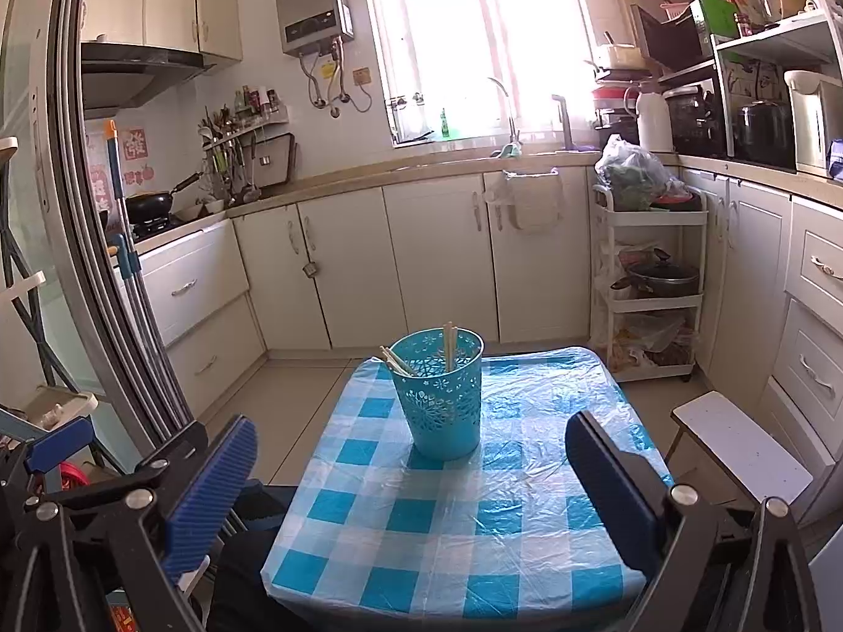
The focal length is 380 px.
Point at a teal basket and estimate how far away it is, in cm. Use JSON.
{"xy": [441, 404], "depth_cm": 47.1}
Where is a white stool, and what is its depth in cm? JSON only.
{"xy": [712, 415], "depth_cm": 63.4}
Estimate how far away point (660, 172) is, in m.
0.88
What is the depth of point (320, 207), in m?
1.43
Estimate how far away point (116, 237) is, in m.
0.53
